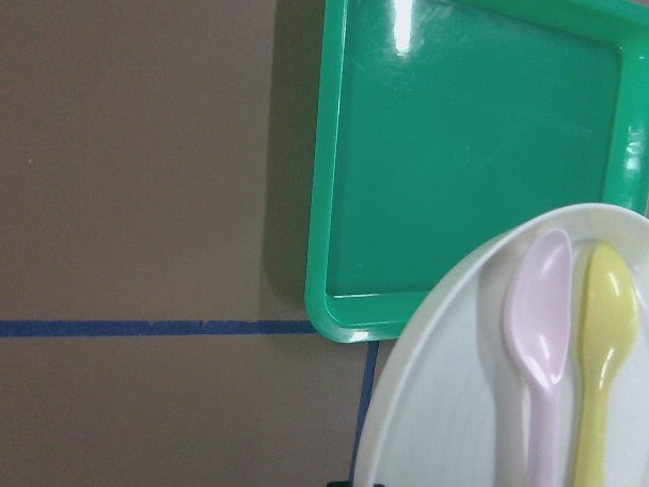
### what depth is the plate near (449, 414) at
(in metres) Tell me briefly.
Roughly 0.181 m from the viewpoint.

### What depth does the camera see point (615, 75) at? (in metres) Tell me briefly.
About 0.435 m from the camera.

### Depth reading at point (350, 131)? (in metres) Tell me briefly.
Around 0.339 m.

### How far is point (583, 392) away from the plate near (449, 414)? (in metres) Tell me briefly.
About 0.075 m, straight-line.

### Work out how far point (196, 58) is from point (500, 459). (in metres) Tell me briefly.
Close to 0.260 m.

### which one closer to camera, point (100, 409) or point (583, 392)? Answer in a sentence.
Point (583, 392) is in front.

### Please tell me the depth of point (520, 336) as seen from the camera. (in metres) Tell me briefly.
Roughly 0.188 m.

